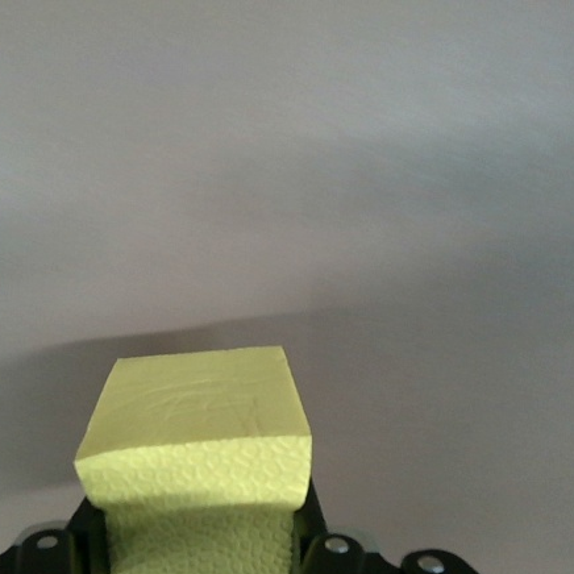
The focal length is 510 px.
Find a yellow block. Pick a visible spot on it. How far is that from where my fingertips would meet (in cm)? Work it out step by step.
Where the fingertips would meet: pixel (205, 514), depth ≈ 16.4 cm
Yellow block: pixel (194, 460), depth ≈ 12.8 cm
Forward = object depth - fingertip depth = 12.8 - 16.4 = -3.6 cm
Right of the fingertips ≈ 0.0 cm
Down from the fingertips ≈ -2.8 cm
Straight-line distance = sqrt(forward^2 + right^2 + down^2) = sqrt((-3.6)^2 + 0.0^2 + (-2.8)^2) = 4.6 cm
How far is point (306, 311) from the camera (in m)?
0.242
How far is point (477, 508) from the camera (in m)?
0.284
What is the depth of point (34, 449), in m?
0.242
